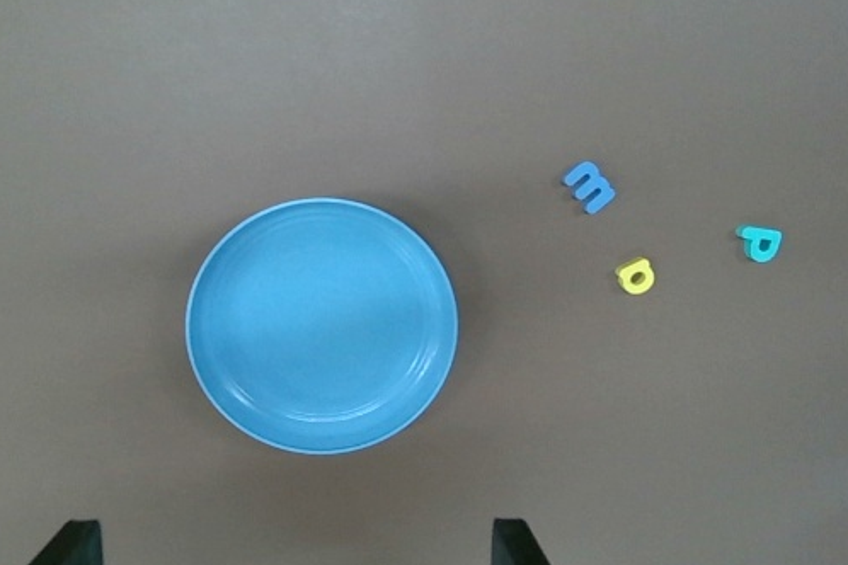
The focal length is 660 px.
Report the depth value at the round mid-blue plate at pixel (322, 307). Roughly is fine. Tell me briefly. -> Close to 0.49 metres.
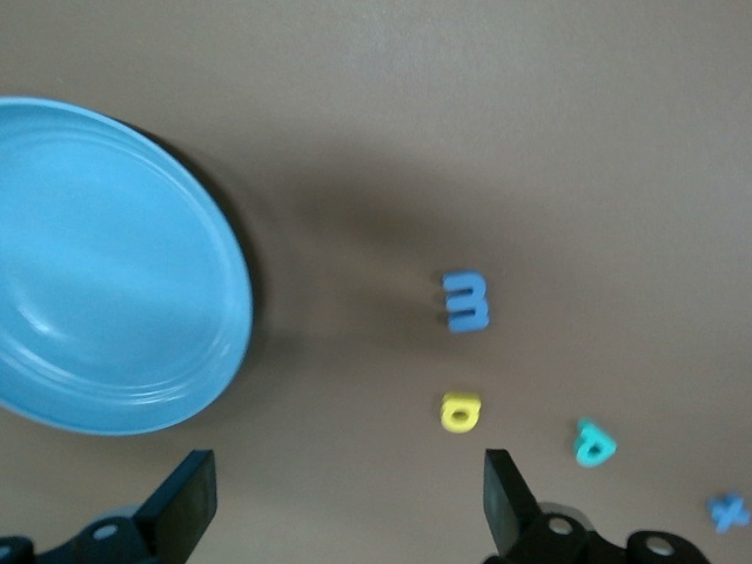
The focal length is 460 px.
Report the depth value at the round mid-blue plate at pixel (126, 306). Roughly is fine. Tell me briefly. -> Close to 0.28 metres.
